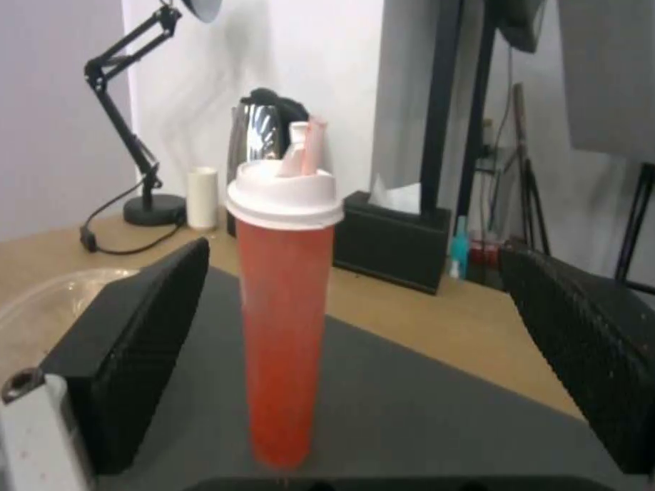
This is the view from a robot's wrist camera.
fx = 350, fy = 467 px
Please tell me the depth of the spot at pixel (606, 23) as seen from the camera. 48.4 in.
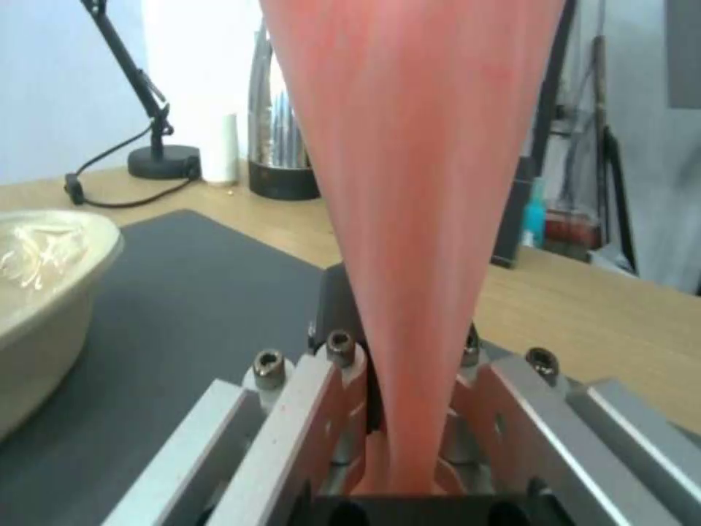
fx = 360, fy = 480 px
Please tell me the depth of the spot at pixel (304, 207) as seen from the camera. 23.5 in.
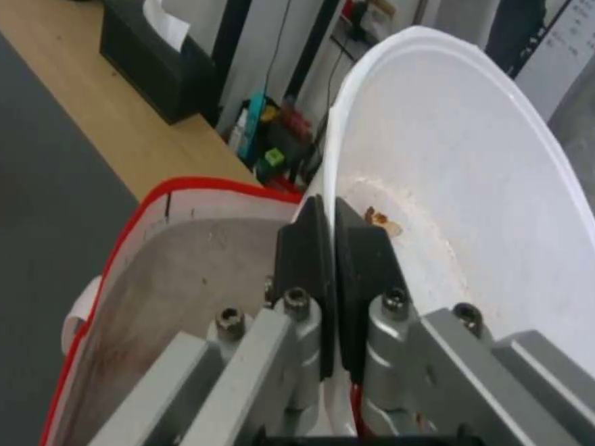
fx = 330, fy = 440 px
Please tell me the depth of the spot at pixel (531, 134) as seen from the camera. 8.1 in.
